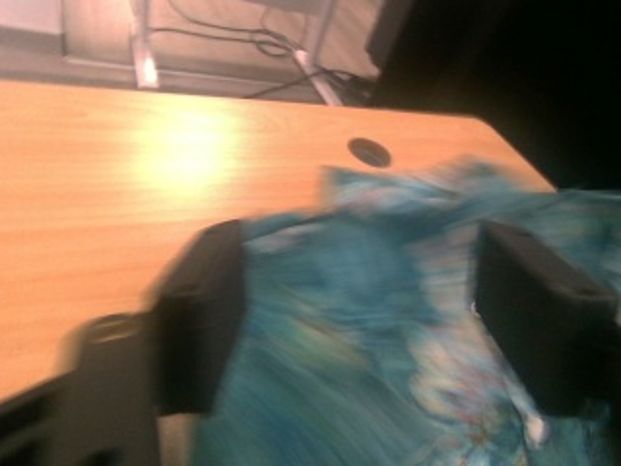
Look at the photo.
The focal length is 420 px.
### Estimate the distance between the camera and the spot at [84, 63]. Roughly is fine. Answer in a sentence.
That's 146 cm.

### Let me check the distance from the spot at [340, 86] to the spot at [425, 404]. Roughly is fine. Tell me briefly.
Around 181 cm.

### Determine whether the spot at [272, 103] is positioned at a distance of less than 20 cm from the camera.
No

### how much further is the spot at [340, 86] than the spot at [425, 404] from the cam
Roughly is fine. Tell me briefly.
Looks like 164 cm.

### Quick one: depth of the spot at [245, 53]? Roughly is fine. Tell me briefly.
Looks like 188 cm.

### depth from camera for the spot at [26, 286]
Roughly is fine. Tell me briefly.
Around 23 cm.

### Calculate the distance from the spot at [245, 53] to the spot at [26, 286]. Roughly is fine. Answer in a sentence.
I get 185 cm.

